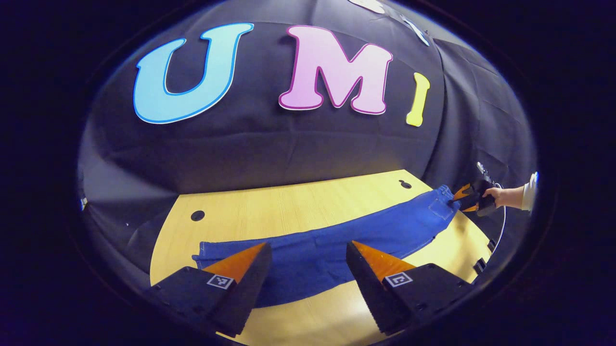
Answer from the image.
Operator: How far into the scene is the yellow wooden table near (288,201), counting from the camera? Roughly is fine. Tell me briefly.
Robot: About 49 cm from the camera.
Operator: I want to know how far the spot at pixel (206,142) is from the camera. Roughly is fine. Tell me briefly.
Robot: Close to 36 cm.
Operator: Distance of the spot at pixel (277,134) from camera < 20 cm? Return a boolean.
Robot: False
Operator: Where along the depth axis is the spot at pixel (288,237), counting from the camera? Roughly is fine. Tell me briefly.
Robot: Roughly 36 cm from the viewpoint.
